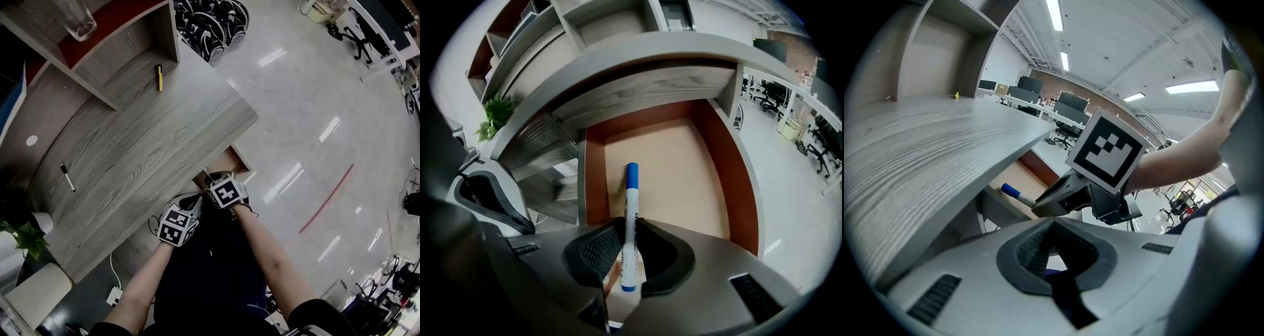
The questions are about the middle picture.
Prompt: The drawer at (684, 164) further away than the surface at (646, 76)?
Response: yes

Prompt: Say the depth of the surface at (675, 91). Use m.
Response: approx. 0.087 metres

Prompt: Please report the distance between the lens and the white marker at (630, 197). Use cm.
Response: approx. 11.6 centimetres

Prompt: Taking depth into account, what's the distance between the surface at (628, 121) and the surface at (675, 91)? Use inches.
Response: approx. 3.5 inches

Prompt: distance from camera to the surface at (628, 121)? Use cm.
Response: approx. 15.7 centimetres

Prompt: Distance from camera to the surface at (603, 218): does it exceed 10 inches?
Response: no

